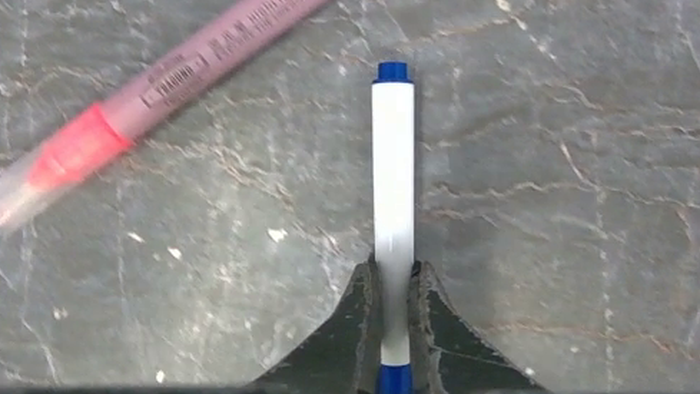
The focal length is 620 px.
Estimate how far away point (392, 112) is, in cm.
14.2
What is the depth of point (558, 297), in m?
0.155
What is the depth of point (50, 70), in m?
0.151
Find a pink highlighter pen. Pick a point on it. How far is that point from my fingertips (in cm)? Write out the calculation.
Where the fingertips would meet: at (398, 275), depth ≈ 15.0 cm
Pink highlighter pen: at (98, 135), depth ≈ 14.1 cm
Forward = object depth - fingertip depth = 14.1 - 15.0 = -0.9 cm
Right of the fingertips ≈ -6.9 cm
Down from the fingertips ≈ -3.3 cm
Total distance = sqrt(forward^2 + right^2 + down^2) = sqrt((-0.9)^2 + (-6.9)^2 + (-3.3)^2) = 7.7 cm
